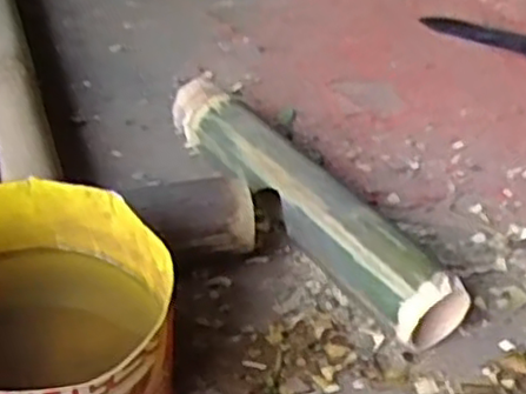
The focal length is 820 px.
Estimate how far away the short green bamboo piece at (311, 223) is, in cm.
57.6
